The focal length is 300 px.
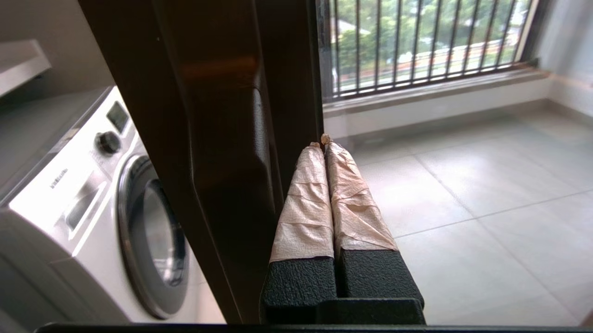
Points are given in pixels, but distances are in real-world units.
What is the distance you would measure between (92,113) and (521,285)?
1.605m

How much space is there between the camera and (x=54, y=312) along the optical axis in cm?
58.4

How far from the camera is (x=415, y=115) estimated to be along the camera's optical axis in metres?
1.968

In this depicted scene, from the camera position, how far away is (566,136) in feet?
6.479

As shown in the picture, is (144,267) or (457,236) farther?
(457,236)

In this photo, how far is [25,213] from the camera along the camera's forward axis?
46.1 centimetres

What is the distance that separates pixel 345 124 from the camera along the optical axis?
188.5cm

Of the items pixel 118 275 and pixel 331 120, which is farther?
pixel 331 120

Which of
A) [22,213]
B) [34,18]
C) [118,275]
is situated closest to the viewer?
[22,213]

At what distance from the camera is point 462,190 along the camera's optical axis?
1.688 meters

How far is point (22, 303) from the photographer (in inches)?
21.97

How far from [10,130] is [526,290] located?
175.3 cm

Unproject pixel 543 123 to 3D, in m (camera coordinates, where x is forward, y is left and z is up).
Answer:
(2.094, -1.694, 0.320)

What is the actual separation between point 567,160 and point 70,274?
242.6 centimetres

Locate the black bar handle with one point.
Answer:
(231, 152)

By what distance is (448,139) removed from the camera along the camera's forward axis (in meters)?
2.022

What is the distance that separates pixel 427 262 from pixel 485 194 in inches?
25.01

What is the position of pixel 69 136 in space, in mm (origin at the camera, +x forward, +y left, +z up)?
(665, 517, 73)
